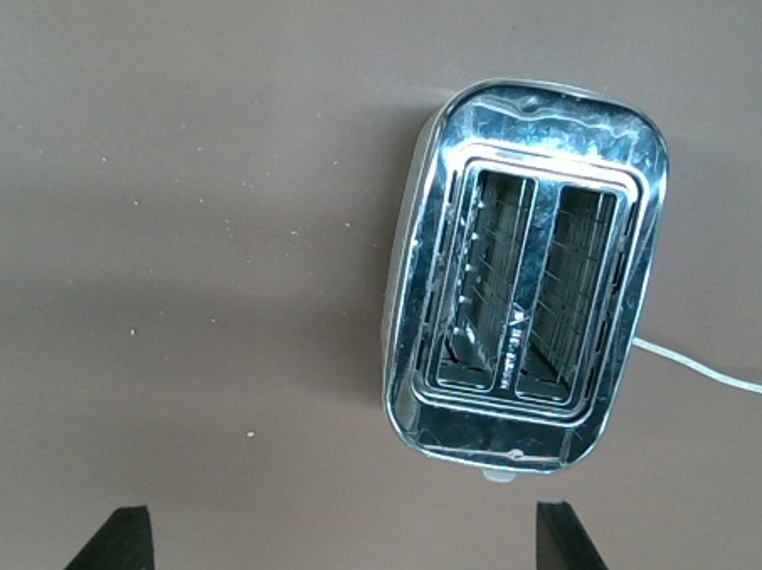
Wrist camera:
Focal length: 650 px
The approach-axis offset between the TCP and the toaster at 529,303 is 24.7 cm.
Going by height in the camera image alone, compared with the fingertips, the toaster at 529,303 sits higher.
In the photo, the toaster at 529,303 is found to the right of the gripper.
